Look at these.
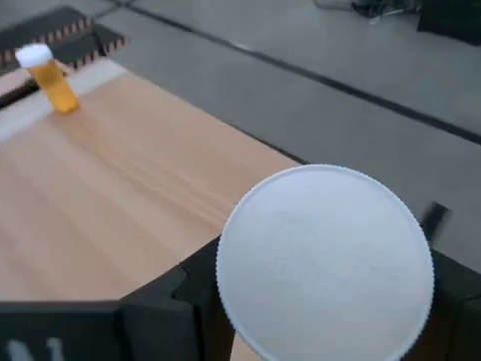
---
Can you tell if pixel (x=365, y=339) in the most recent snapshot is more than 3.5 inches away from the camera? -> No
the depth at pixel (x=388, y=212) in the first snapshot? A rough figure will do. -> Around 3 inches.
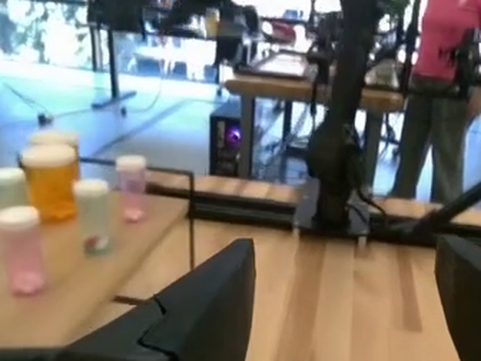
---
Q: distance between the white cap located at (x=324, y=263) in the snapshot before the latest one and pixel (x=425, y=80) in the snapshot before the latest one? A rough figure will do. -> That's roughly 85 inches.
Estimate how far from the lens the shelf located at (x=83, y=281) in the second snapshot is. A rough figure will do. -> That's 15 inches.
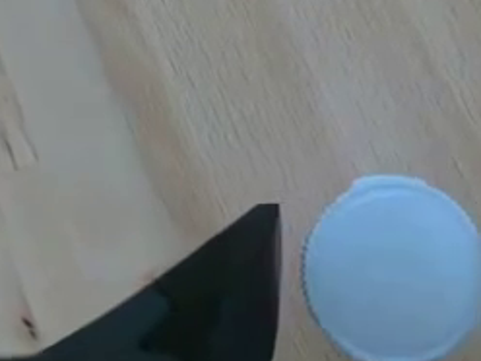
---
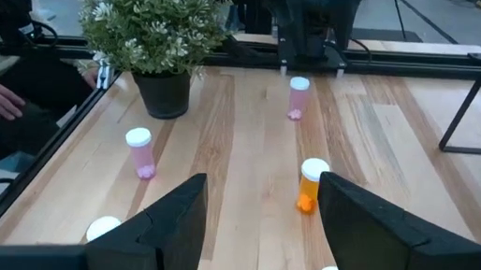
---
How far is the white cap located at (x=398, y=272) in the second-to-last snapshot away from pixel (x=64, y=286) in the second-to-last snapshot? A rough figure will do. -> Approximately 9 inches.
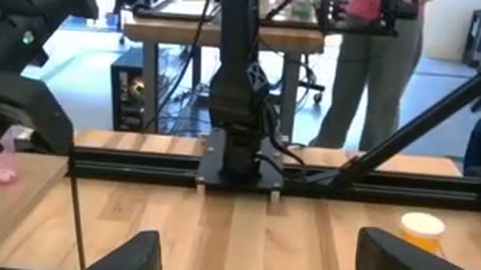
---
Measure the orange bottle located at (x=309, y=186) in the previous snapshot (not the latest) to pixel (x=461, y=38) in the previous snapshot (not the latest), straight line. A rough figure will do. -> Looks like 126 inches.
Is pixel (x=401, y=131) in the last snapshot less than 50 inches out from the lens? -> Yes
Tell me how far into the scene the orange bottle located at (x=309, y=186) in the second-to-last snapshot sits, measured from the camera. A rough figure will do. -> About 12 inches from the camera.
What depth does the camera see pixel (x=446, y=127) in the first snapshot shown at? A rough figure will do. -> Roughly 61 inches.
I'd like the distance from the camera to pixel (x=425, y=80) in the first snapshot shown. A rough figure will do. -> Depth: 72 inches.
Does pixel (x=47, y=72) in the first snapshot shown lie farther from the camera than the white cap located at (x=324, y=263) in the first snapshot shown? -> Yes
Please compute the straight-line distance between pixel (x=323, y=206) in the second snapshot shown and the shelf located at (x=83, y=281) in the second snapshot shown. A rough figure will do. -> About 18 inches apart.
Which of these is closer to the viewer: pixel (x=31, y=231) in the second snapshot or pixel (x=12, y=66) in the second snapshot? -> Going with pixel (x=31, y=231) in the second snapshot.
